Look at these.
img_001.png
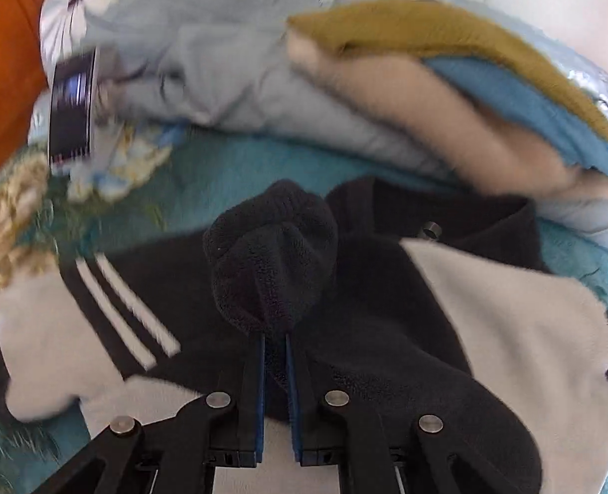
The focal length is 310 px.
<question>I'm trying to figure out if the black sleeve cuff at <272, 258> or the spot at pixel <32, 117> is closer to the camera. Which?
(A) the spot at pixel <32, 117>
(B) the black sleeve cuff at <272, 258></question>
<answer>(B)</answer>
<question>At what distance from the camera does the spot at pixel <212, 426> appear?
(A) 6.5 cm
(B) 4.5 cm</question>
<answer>(A)</answer>
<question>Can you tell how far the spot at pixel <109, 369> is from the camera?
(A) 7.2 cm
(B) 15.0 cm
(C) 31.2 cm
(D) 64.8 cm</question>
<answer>(B)</answer>
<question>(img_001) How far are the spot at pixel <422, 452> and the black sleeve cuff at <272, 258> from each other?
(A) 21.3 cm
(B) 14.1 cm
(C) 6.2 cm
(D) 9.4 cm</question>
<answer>(D)</answer>
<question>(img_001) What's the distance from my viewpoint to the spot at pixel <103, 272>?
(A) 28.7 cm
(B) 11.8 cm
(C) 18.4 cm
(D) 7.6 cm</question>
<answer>(C)</answer>
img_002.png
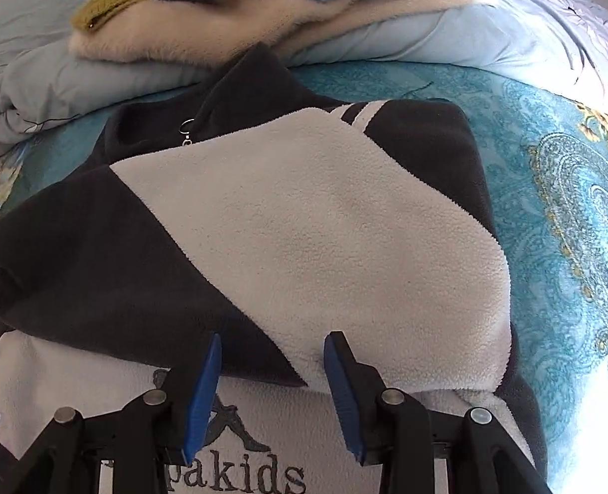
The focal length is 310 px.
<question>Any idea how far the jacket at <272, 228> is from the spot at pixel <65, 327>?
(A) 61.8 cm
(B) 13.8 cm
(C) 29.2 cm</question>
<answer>(B)</answer>
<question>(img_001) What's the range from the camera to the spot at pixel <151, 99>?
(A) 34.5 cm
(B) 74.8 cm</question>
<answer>(A)</answer>
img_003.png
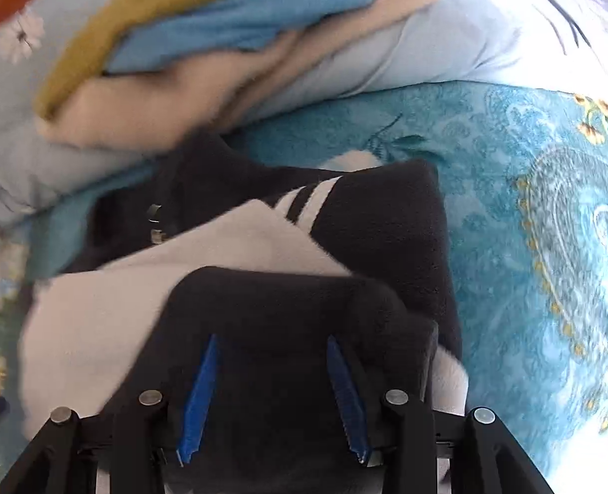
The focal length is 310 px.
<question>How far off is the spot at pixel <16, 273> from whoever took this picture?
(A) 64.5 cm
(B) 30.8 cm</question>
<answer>(B)</answer>
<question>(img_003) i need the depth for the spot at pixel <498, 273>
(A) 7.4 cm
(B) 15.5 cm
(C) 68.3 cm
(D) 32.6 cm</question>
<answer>(B)</answer>
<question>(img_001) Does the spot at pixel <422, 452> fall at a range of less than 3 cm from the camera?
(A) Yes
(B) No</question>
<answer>(B)</answer>
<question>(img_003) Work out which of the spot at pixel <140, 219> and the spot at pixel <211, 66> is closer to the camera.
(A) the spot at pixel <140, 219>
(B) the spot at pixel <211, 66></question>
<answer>(B)</answer>
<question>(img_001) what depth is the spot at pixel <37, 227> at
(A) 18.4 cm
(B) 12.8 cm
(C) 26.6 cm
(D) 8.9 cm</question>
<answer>(C)</answer>
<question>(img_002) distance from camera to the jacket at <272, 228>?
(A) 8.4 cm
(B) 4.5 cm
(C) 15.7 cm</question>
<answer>(C)</answer>
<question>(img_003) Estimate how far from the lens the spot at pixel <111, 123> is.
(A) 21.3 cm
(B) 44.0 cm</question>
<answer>(A)</answer>
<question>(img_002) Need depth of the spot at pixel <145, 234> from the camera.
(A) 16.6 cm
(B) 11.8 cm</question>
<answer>(A)</answer>
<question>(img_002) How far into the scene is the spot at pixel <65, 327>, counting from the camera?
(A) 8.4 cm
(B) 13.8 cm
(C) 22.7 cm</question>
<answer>(B)</answer>
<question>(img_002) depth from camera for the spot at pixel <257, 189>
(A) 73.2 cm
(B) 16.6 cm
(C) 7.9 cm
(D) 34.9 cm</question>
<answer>(B)</answer>
